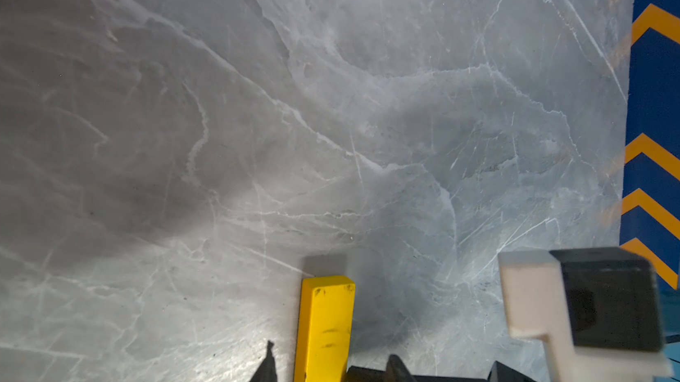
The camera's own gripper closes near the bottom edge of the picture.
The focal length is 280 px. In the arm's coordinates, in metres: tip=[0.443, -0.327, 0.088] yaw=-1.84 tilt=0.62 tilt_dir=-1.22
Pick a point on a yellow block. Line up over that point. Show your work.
Yellow block: at (327, 293)
Where the gripper would land: (272, 297)
Gap right in the picture ≈ 0.026 m
Gap up in the picture ≈ 0.002 m
Picture right, in the arm's axes = (cos(yaw), sin(yaw)) = (cos(-1.84), sin(-1.84)) = (-0.266, -0.964)
Picture up, in the arm's axes = (-sin(yaw), cos(yaw)) = (0.964, -0.266)
Move = gap right · picture right + gap up · picture up = 0.026 · (-0.266, -0.964) + 0.002 · (0.964, -0.266) = (-0.005, -0.026) m
Target = tip + move = (0.443, -0.327) + (-0.005, -0.026) = (0.438, -0.353) m
Distance to move = √((-0.005)² + (-0.026)²) = 0.026 m
Lined up before the move (within 0.02 m)? 0.026 ≥ 0.02, so no
